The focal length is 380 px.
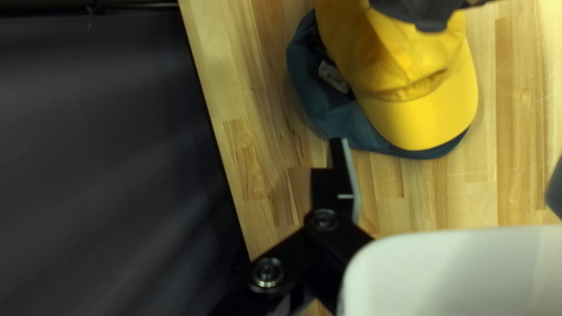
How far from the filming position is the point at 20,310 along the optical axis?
378 mm

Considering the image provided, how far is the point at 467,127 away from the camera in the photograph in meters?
0.485

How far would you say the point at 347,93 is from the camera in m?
0.524

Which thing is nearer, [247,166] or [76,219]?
[76,219]

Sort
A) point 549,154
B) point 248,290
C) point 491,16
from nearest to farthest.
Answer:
point 248,290 → point 491,16 → point 549,154

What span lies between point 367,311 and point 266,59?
1.727 feet

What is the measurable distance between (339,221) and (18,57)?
0.399m

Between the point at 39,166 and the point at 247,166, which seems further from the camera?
the point at 247,166

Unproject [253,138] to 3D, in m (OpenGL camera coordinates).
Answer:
(-0.044, 0.032, -0.610)

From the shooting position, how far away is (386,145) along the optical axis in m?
0.532

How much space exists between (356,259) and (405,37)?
1.233ft

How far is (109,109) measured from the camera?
0.492m

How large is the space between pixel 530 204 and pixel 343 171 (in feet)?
1.857

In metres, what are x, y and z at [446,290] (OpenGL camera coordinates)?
(0.029, -0.023, -0.064)

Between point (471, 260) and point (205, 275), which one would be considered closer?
point (471, 260)

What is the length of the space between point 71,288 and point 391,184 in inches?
17.91

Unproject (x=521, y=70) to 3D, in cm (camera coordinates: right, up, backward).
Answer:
(32.4, 11.8, -48.7)

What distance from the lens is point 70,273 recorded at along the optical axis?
0.435 metres

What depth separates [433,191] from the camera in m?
0.575

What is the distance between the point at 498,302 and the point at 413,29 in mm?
381

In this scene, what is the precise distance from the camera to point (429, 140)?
0.489 m

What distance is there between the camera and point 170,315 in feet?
2.043

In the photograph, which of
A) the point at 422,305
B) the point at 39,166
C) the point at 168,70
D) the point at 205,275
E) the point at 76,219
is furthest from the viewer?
the point at 205,275
